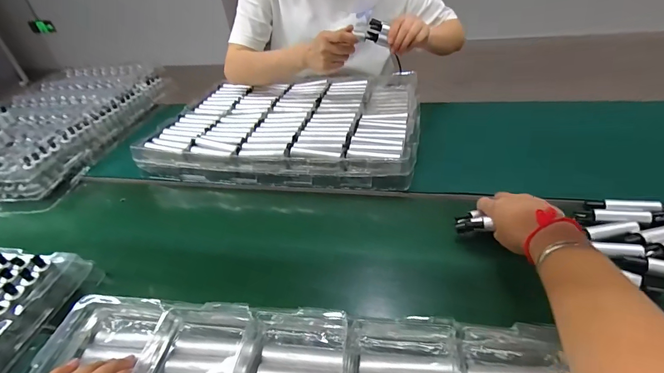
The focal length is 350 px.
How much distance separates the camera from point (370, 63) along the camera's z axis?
0.861 metres

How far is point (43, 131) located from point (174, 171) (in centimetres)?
31.5

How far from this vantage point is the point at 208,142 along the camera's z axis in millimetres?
654

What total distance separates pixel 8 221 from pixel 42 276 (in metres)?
0.345

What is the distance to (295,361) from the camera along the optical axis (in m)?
0.341

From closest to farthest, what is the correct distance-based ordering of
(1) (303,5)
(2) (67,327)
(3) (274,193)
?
(2) (67,327) → (3) (274,193) → (1) (303,5)

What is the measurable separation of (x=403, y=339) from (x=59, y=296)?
418mm

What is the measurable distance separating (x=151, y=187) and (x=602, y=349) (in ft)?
2.273

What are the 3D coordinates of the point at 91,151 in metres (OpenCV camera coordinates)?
(-0.496, -0.073, 0.721)

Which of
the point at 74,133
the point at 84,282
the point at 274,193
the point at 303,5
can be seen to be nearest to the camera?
the point at 84,282

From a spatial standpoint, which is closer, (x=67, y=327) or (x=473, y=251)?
(x=67, y=327)

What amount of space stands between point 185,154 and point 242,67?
294 mm

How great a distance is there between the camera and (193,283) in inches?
25.50

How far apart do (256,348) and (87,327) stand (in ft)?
0.642

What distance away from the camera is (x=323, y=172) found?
571 mm

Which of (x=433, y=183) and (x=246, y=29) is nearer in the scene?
(x=246, y=29)

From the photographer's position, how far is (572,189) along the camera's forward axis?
4.098ft

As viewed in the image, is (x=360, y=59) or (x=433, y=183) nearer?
(x=360, y=59)

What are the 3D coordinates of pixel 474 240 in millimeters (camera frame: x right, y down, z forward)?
(187, 70, 456)

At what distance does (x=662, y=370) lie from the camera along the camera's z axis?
0.666ft

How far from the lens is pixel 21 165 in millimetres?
633

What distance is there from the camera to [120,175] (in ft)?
2.629

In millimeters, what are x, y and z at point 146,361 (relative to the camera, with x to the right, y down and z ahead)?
(-183, 173, 345)
